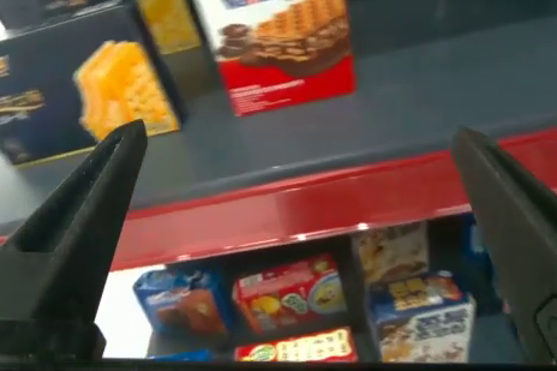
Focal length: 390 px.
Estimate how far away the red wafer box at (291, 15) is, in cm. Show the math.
Real size ~ 9.9 cm
Opposite edges: (204, 28), (347, 8)
Size in the image = sqrt((347 - 204)**2 + (28 - 8)**2) = 144 px
Distance from the camera = focal length * real size / size in the image = 390 * 9.9 / 144 = 26.8 cm
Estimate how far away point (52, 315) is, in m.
0.072
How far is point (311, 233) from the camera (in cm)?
26.0
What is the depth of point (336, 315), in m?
0.597
